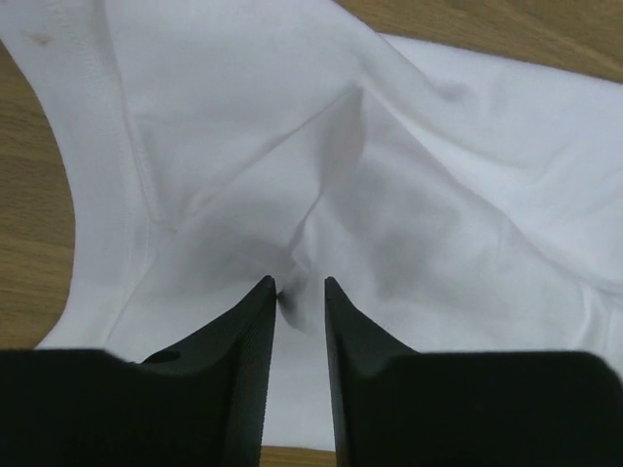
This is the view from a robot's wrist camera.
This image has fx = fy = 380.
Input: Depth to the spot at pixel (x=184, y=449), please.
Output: 57 mm
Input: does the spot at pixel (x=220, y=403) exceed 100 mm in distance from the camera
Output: no
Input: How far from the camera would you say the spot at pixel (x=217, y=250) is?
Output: 152 mm
